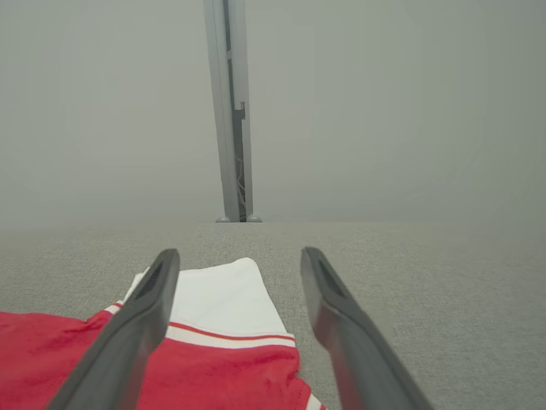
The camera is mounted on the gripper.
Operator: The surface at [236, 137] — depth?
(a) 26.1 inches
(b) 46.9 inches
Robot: a
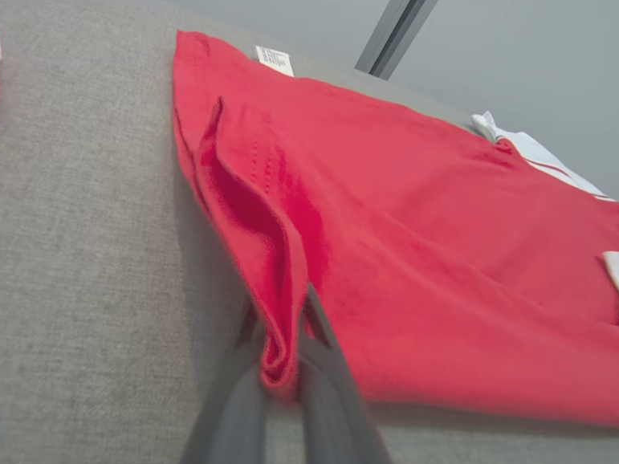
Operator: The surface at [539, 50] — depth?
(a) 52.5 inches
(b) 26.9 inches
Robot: b
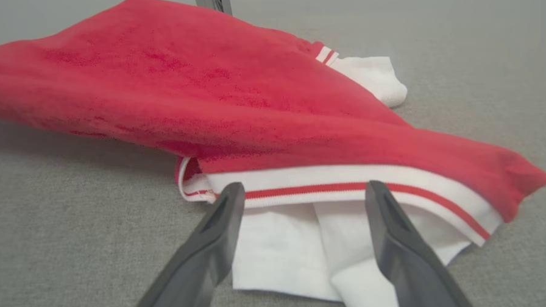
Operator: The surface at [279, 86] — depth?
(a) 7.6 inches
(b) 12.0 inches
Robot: a
